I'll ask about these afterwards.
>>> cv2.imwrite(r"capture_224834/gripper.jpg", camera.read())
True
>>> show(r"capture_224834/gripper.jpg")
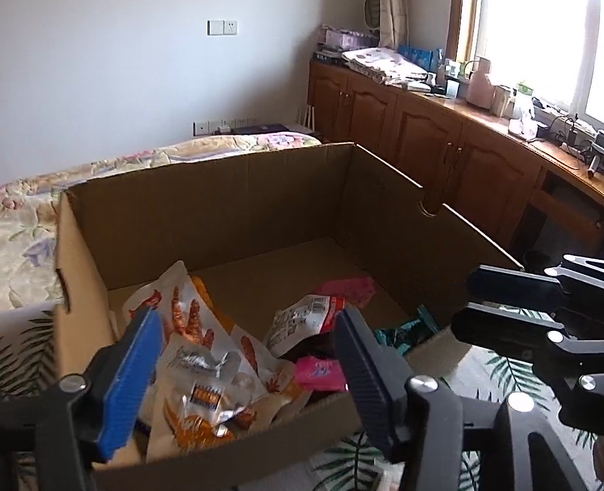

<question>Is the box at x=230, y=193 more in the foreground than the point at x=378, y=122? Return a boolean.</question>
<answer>True</answer>
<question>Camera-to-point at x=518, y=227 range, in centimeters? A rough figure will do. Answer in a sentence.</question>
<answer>The depth of the point at x=518, y=227 is 120 centimetres.</answer>
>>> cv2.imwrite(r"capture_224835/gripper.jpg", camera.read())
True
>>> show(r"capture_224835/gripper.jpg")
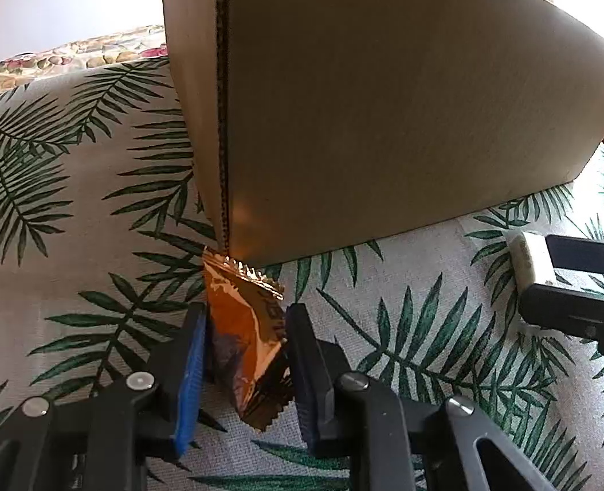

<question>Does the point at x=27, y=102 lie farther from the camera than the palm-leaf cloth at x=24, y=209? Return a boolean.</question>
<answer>True</answer>
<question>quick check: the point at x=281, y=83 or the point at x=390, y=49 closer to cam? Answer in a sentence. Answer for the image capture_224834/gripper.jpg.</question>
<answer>Of the point at x=390, y=49 and the point at x=281, y=83, the one nearer the lens is the point at x=390, y=49.</answer>
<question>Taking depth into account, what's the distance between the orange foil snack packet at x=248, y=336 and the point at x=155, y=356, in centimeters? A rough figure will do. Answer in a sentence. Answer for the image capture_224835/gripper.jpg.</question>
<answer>The point at x=155, y=356 lies at a distance from the orange foil snack packet at x=248, y=336 of about 3 centimetres.</answer>
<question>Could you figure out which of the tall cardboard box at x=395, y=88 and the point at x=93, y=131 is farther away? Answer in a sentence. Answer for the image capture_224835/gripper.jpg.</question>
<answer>Of the tall cardboard box at x=395, y=88 and the point at x=93, y=131, the camera is farther from the point at x=93, y=131.</answer>
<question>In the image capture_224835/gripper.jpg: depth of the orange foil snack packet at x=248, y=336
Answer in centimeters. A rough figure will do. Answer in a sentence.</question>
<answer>From the lens, the orange foil snack packet at x=248, y=336 is about 10 centimetres away.</answer>
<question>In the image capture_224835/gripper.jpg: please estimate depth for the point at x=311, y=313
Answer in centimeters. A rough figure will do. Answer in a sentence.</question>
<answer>The distance from the camera to the point at x=311, y=313 is 14 centimetres.</answer>
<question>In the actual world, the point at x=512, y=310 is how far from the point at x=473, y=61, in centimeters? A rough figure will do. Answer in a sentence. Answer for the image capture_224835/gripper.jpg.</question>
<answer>The segment joining the point at x=512, y=310 and the point at x=473, y=61 has a length of 12 centimetres.</answer>
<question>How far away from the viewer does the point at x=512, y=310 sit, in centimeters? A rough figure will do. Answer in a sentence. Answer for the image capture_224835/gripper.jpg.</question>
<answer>From where the picture was taken, the point at x=512, y=310 is about 15 centimetres away.</answer>
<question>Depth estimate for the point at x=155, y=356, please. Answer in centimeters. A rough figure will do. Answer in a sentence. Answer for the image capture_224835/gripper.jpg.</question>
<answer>The point at x=155, y=356 lies at roughly 9 centimetres from the camera.</answer>
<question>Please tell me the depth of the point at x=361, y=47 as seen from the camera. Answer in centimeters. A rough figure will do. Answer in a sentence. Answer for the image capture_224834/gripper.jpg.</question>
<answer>From where the picture was taken, the point at x=361, y=47 is about 182 centimetres away.</answer>
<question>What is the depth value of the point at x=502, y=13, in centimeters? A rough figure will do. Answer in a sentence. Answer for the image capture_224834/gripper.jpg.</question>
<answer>The distance from the camera to the point at x=502, y=13 is 133 centimetres.</answer>
